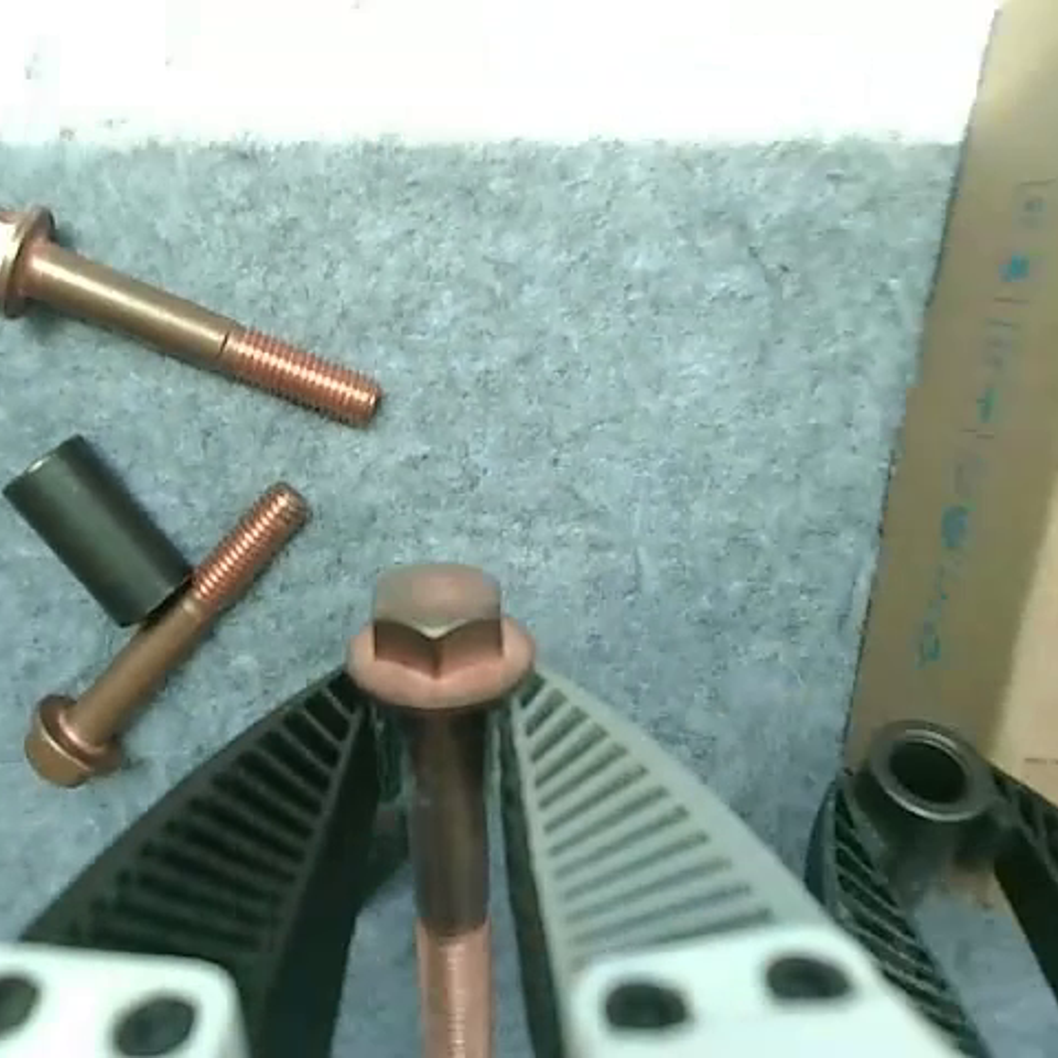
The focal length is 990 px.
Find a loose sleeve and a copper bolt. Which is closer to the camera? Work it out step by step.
Loose sleeve: at (98, 532), depth ≈ 18.4 cm
Copper bolt: at (444, 763), depth ≈ 11.3 cm
Compare the depths: 11.3 < 18.4
Closer to the camera: copper bolt
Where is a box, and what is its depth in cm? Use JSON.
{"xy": [1043, 373], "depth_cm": 15.5}
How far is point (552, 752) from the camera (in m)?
0.104
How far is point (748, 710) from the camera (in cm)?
21.3
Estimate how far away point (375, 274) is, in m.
0.189
